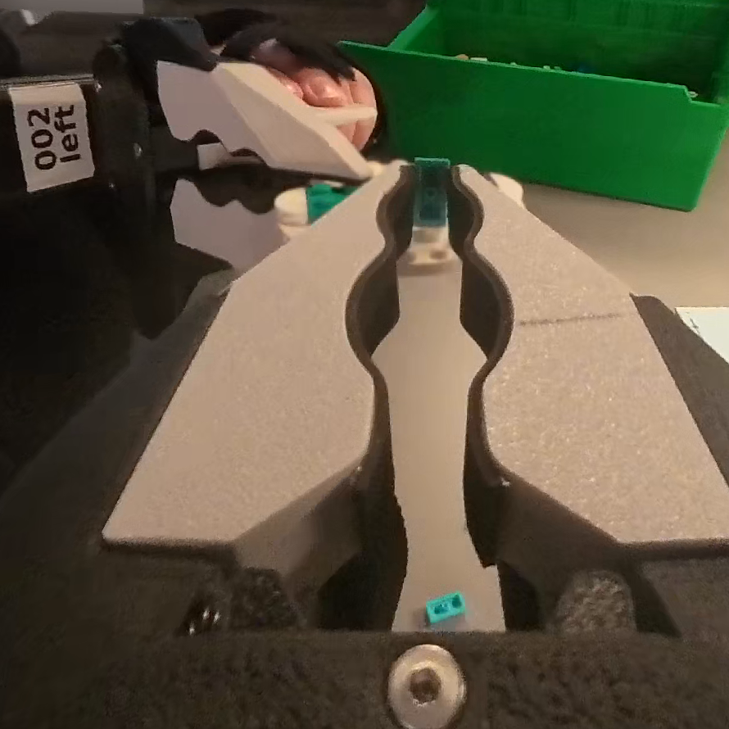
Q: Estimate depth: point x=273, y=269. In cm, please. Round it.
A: 10 centimetres
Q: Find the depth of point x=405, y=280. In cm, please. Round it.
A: 43 centimetres
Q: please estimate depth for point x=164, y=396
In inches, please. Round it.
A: 3 inches
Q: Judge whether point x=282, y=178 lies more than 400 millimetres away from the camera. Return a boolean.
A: false
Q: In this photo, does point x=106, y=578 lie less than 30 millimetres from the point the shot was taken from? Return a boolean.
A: false
